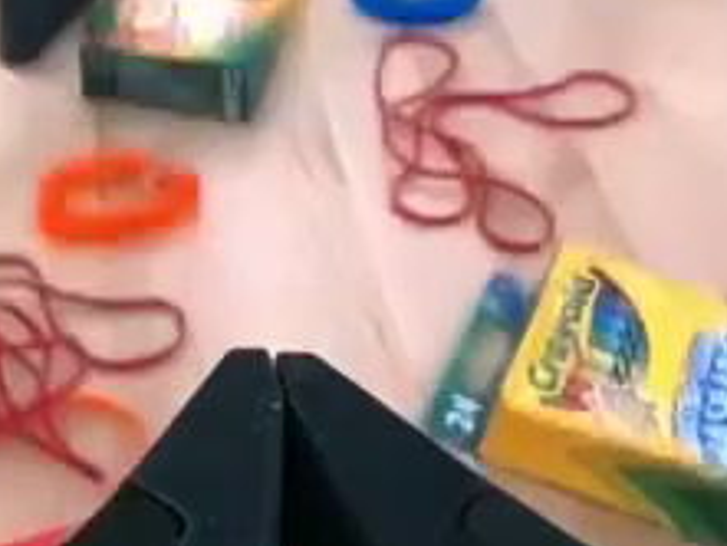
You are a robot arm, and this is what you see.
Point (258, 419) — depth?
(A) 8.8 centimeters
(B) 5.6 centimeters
(A)
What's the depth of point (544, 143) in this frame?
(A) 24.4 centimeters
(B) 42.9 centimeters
(B)
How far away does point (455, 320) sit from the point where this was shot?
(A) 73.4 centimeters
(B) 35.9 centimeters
(B)
